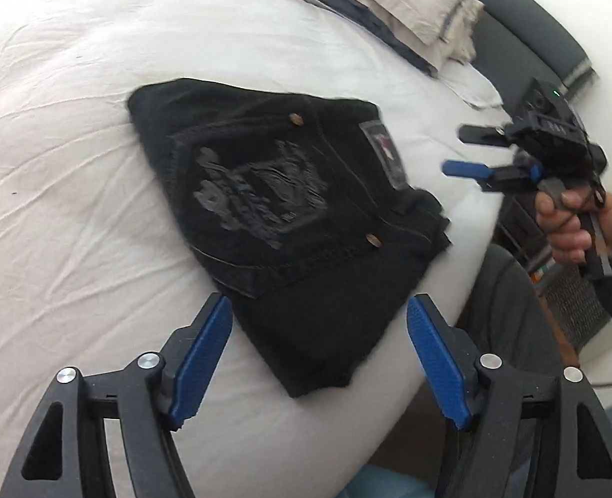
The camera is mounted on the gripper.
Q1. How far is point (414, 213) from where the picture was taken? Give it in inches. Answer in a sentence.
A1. The z-distance from the camera to point (414, 213) is 11.4 in.

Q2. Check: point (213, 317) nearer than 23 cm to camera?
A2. Yes.

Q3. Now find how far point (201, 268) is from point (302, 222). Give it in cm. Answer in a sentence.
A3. The segment joining point (302, 222) and point (201, 268) has a length of 7.9 cm.

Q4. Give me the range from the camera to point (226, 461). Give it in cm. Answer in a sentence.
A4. Relative to the camera, point (226, 461) sits at a depth of 13.0 cm.

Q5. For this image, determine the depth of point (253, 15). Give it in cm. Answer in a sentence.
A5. Looking through the camera, point (253, 15) is about 50.0 cm away.

